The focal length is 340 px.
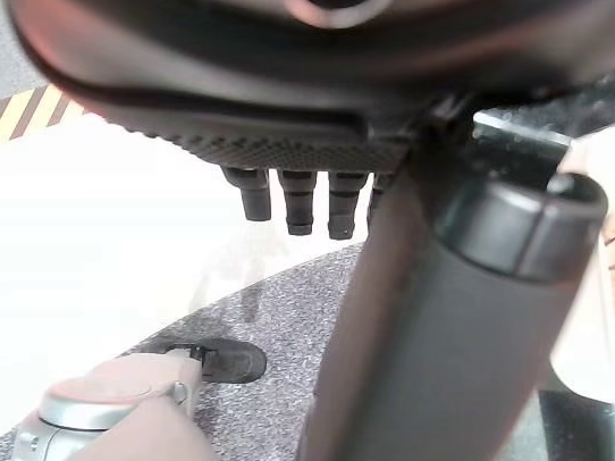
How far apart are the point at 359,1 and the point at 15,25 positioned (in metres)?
0.051

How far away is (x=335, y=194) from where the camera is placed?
0.441 ft

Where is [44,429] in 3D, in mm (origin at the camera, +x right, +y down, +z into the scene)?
(-168, 127, 215)

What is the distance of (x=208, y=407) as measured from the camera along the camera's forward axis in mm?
543

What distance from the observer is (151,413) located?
0.230 meters

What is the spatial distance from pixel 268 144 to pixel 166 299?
57.7 centimetres

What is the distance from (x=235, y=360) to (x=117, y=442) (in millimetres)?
352

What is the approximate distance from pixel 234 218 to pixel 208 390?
29.6 centimetres

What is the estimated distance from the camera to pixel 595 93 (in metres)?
0.052

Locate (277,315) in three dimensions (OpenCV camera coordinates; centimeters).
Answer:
(-5.4, 15.1, 60.4)

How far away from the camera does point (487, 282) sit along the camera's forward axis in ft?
0.167

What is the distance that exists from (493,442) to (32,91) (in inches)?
33.03

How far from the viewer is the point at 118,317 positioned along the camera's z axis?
1.846ft

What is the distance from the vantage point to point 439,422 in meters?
0.058

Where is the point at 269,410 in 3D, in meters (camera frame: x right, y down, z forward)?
(-0.064, 0.302, 0.558)

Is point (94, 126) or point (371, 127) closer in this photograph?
point (371, 127)

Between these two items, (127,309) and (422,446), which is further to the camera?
(127,309)

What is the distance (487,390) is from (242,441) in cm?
59.2

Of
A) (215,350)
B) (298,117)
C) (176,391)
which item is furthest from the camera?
(215,350)

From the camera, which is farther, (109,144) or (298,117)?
(109,144)

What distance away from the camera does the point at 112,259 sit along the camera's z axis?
0.585 meters

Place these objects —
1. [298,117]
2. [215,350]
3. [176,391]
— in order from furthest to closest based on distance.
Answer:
1. [215,350]
2. [176,391]
3. [298,117]

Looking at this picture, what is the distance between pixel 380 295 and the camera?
0.060 m
